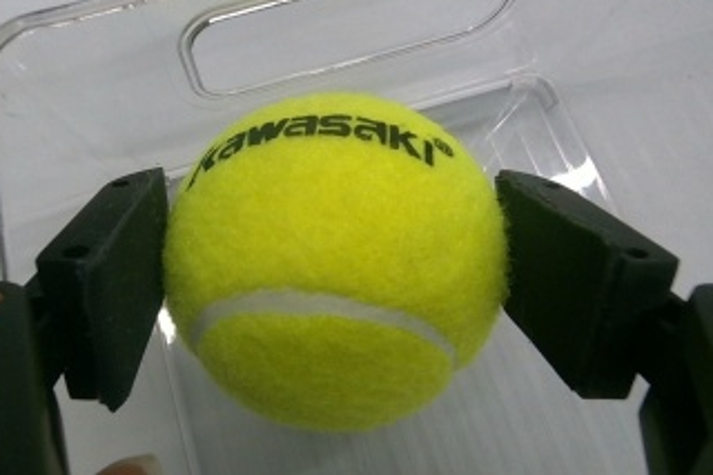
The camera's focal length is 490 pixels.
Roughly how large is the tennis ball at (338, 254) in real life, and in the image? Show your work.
Real size ≈ 6.5 cm
Endpoints: (215, 378), (453, 140)
Size in pixels = √((453 − 215)² + (378 − 140)²) = 337 px
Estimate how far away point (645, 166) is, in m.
0.157
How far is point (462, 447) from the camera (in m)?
0.132
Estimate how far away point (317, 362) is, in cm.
8.3
